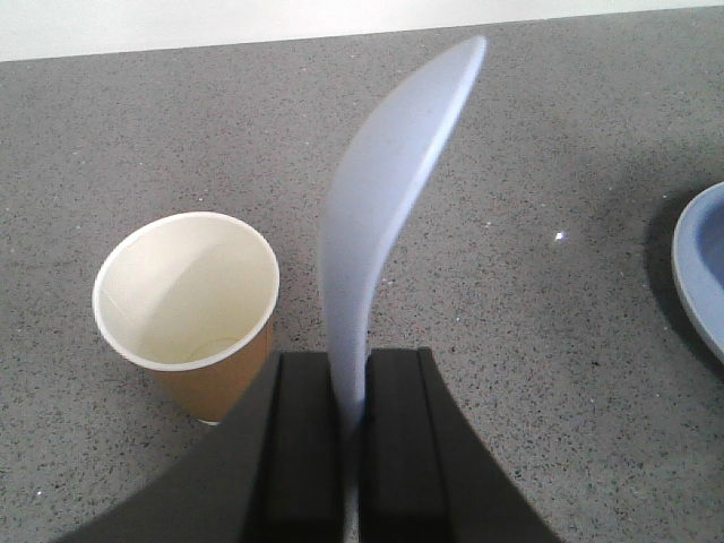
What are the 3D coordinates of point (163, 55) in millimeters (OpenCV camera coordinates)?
(-189, -200, 578)

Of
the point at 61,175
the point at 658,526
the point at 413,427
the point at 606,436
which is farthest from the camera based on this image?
the point at 61,175

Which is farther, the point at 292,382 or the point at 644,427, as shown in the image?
the point at 644,427

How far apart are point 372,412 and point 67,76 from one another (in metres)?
0.575

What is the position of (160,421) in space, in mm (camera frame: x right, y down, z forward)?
(-120, 111, 361)

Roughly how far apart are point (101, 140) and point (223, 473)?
494 mm

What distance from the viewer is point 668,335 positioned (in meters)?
0.410

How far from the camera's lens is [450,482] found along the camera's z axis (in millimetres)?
77

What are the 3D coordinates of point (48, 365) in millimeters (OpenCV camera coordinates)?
(-202, 79, 381)

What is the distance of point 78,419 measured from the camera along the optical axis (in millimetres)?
361

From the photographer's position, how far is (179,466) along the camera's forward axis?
3.01 inches

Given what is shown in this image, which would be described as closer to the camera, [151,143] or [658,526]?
[658,526]

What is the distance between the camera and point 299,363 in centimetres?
11.1

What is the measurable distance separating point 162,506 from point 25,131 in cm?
53.6

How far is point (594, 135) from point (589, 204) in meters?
0.090

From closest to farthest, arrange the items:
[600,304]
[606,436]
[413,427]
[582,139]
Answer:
[413,427], [606,436], [600,304], [582,139]

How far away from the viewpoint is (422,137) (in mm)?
93

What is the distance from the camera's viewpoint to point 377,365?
0.108 meters

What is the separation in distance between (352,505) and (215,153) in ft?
1.468

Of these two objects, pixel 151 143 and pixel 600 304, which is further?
pixel 151 143

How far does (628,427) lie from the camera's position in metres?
0.370

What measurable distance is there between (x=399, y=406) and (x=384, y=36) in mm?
578

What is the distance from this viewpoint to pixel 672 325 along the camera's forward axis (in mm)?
415
